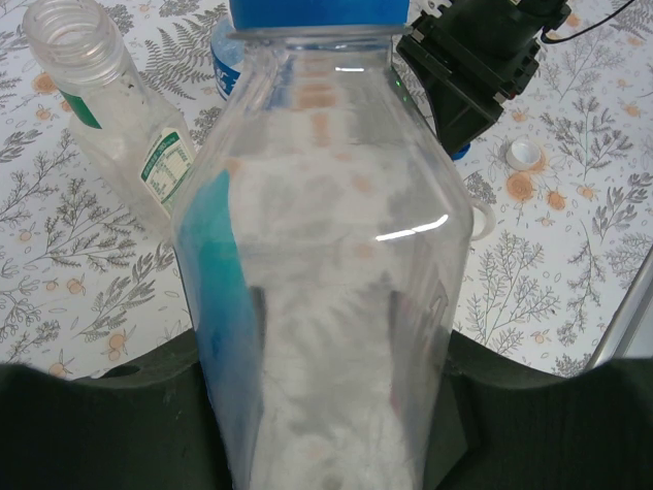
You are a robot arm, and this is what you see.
Which of these is closer to the viewer: the white cap at column 525, row 154 or the spot at column 591, row 42?
white cap at column 525, row 154
If I'm looking through this camera, how far away is the spot at column 454, row 104, in centimetres? Number only.
33.9
In this picture, how far from the camera is the spot at column 88, row 194, in centimetres? Number only.
37.0
Camera-to-spot at column 609, row 15 range, in centimetres? Number only.
50.6
Range to the spot at column 619, row 118, in centimetres? Number only.
46.0
The spot at column 128, row 187 — depth, in centimetres? Number only.
26.8
The spot at column 464, row 104 — depth, in centimetres? Number only.
33.3
How far from the white cap at column 525, row 154 is the spot at column 591, row 42, in centimetres? Number only.
21.2
